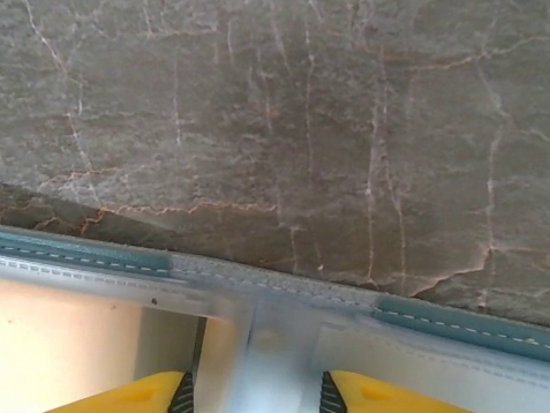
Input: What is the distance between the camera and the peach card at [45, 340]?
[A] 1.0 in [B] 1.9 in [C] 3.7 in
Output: [C]
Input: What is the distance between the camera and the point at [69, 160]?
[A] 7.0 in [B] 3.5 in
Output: [B]
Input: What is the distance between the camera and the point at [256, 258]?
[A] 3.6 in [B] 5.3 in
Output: [A]
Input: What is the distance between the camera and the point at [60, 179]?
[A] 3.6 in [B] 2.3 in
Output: [A]
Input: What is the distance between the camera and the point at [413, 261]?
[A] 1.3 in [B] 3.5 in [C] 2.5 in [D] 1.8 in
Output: [B]
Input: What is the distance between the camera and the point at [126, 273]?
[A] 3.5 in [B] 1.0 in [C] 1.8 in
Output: [A]
